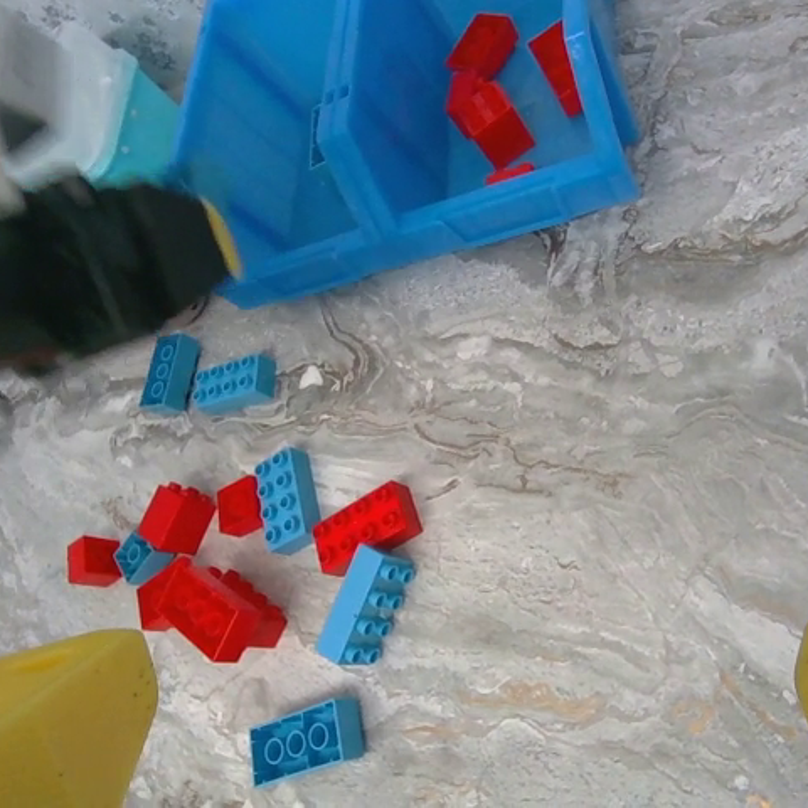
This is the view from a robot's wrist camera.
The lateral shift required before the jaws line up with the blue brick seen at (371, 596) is 0.054m to the left.
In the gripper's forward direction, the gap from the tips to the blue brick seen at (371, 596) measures 0.212m.
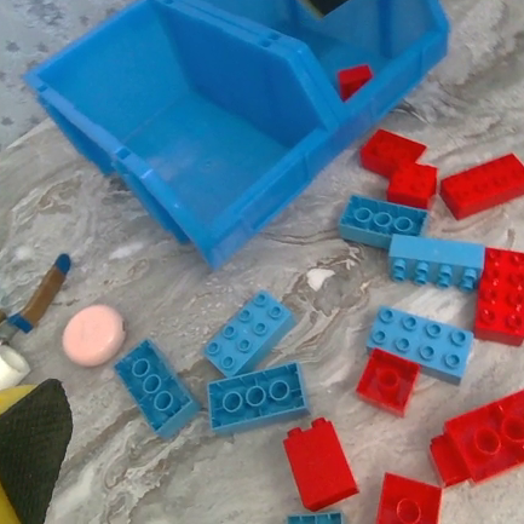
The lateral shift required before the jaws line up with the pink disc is 0.154m to the left.
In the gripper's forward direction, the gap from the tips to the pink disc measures 0.222m.
